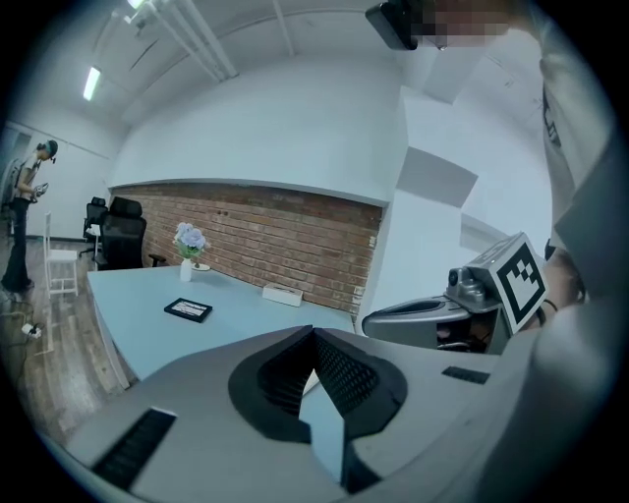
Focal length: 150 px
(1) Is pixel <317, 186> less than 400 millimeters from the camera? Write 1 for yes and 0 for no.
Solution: 0
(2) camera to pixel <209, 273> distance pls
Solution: approx. 898 millimeters
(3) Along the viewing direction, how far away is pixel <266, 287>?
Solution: approx. 798 millimeters
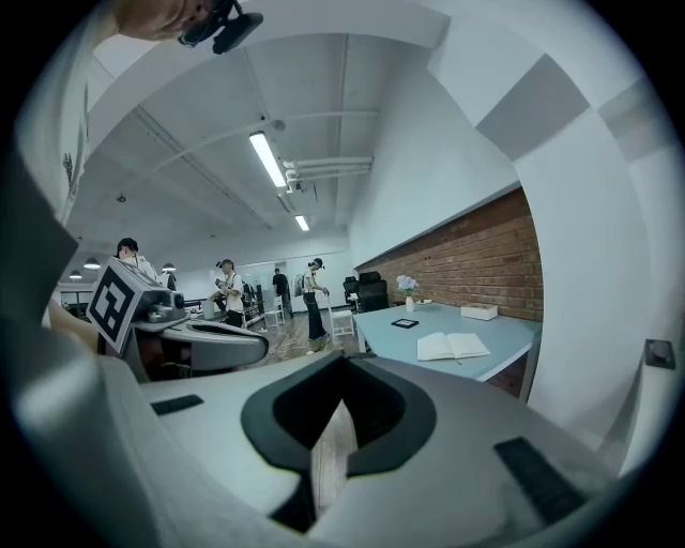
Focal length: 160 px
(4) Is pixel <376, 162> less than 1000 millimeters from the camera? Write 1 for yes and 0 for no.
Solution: 0
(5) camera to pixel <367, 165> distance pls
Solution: approx. 2175 millimeters
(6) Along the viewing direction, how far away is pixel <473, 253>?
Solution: approx. 917 millimeters
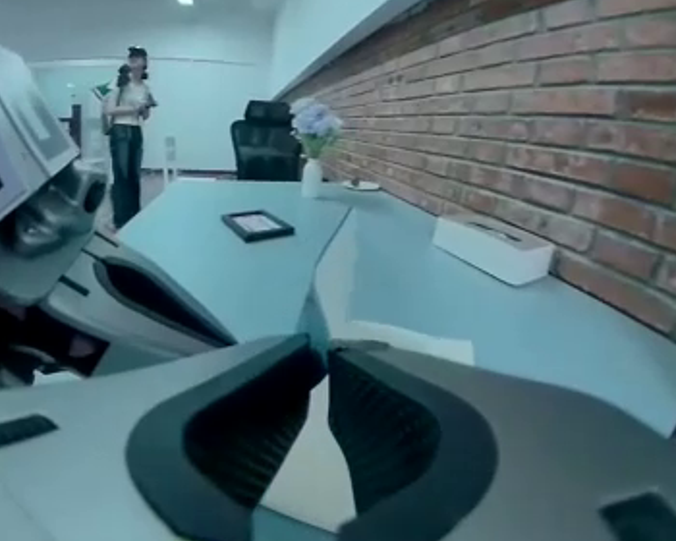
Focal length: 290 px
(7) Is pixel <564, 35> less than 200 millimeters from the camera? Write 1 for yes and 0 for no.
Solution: 0
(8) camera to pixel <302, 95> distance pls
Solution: approx. 2475 millimeters
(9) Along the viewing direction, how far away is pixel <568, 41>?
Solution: approx. 347 millimeters
